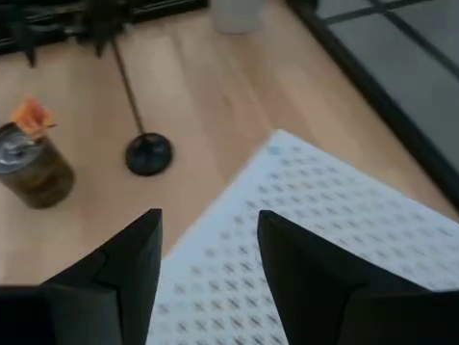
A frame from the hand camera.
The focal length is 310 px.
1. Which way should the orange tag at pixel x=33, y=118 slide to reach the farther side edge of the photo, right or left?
right
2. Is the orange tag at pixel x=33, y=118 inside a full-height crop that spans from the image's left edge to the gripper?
yes
